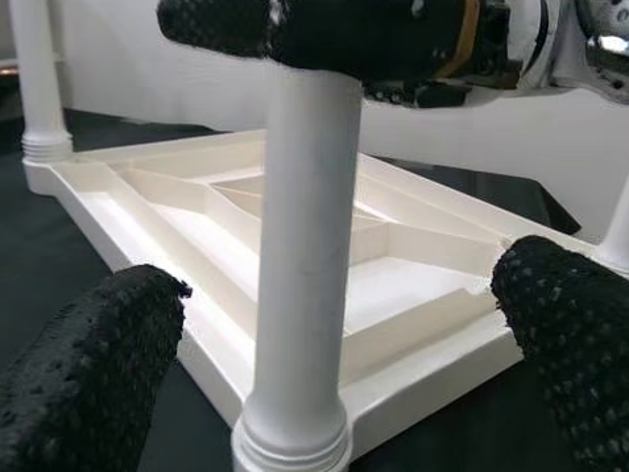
Question: Please tell me the depth of pixel 443,326 as seen from the camera. [cm]
Answer: 31.2

Question: Is it the case that pixel 302,255 is closer to the camera than pixel 471,168?
Answer: yes

Question: how far away is pixel 305,273 from the camera in this shot
[cm]
Answer: 18.7

Question: Calculate the distance from pixel 471,168 to pixel 443,326. [cm]
Answer: 49.5

Question: Tell me the distance between the camera and pixel 499,226. [cm]
Answer: 44.4

